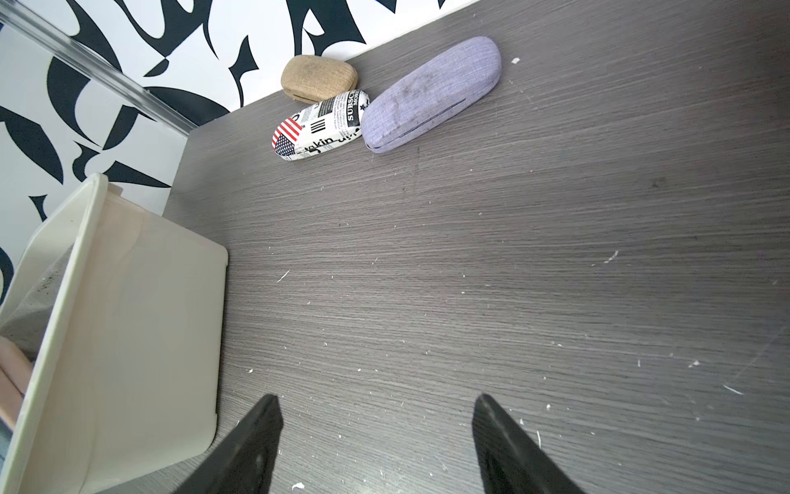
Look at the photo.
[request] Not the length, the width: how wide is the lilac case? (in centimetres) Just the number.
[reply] 6.1
